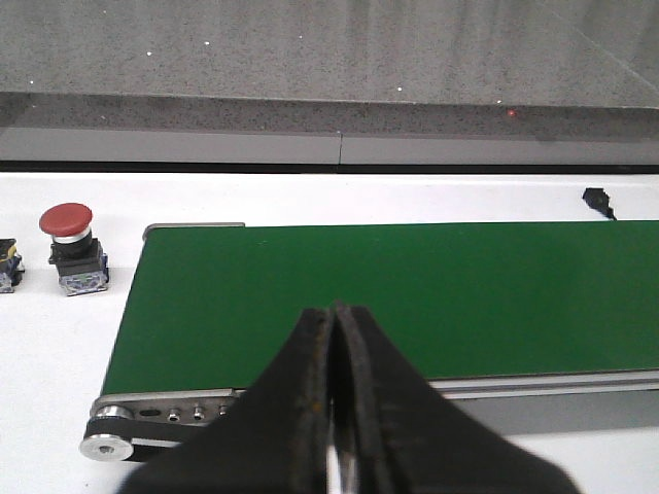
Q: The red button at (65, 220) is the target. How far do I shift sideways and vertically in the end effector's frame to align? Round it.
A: The gripper should go 0.20 meters to the left and 0.07 meters down.
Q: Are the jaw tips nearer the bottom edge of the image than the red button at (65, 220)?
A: Yes.
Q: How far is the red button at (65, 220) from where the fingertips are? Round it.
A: I'd put it at 0.36 meters.
